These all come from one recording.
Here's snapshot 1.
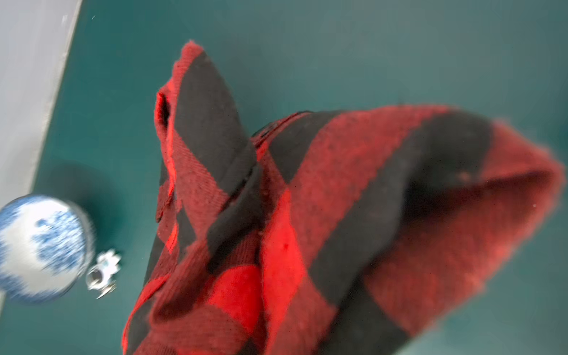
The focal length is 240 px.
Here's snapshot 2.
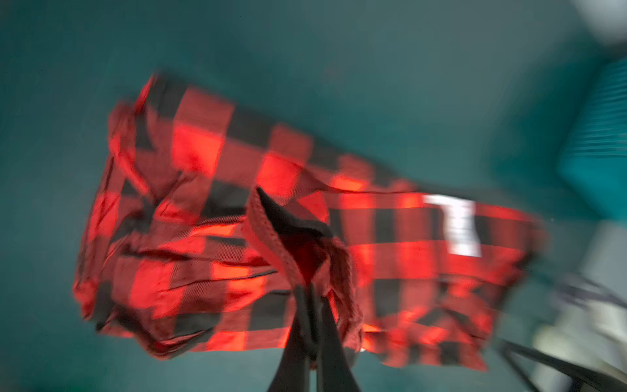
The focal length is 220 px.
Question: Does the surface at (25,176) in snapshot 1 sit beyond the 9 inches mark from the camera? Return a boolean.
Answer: True

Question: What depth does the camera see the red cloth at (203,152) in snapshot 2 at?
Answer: 8 inches

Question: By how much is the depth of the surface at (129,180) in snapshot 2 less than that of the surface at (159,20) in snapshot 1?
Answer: 5 inches

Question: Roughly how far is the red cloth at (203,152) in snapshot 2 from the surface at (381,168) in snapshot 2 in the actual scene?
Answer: 8 inches

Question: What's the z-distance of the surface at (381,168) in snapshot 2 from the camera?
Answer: 11 inches

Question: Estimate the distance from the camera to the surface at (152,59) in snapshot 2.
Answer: 8 inches

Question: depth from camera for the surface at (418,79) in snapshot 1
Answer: 13 inches

